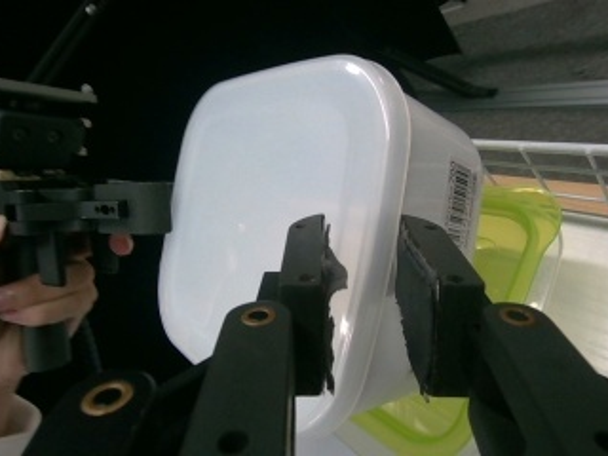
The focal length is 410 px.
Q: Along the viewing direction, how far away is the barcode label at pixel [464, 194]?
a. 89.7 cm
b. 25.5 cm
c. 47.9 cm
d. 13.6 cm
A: d
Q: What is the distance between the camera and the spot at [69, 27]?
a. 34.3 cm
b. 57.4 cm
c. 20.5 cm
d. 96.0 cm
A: d
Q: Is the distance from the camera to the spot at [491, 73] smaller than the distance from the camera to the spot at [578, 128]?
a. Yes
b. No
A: b
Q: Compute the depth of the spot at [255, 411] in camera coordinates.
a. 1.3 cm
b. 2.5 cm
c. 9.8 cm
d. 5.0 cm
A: d
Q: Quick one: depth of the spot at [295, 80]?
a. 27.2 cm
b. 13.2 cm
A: b
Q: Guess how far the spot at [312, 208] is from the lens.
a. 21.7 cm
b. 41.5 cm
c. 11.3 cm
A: c
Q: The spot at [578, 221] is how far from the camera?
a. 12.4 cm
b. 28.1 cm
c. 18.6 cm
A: c
